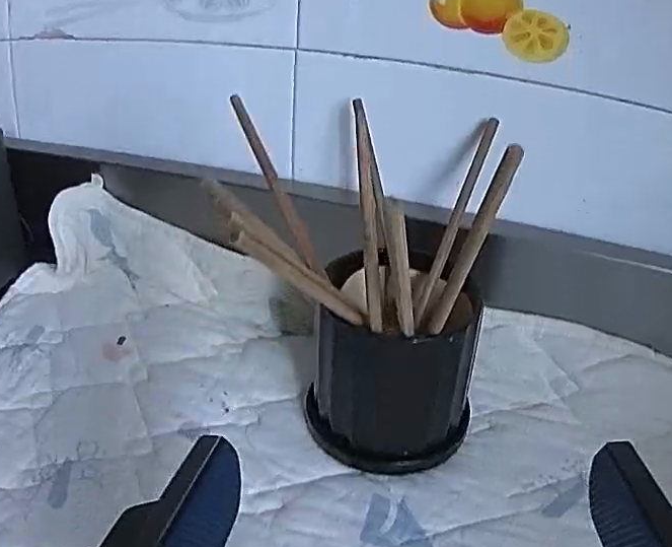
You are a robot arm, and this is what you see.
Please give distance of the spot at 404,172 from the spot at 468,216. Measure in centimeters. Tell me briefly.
Close to 6.1 cm.

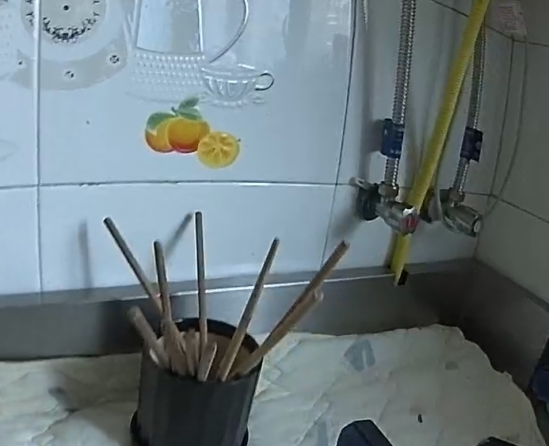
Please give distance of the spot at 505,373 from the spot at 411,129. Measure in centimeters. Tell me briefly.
Close to 34.8 cm.

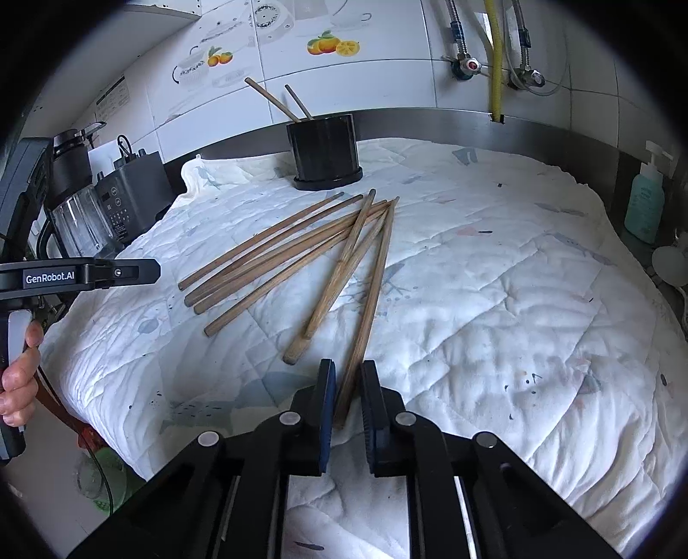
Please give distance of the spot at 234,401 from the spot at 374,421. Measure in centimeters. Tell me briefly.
Close to 8.1 cm.

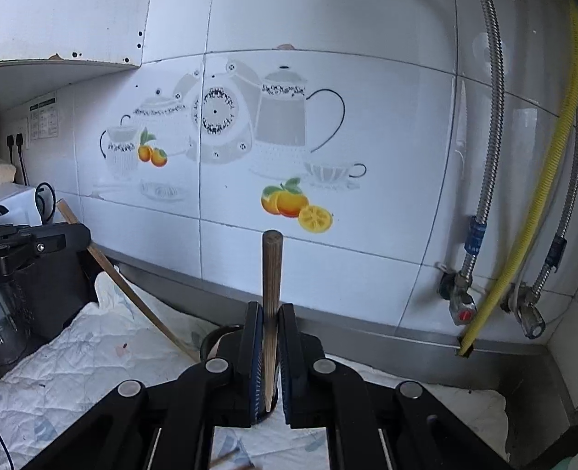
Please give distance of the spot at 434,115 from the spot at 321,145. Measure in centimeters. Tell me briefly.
Close to 15.1 cm.

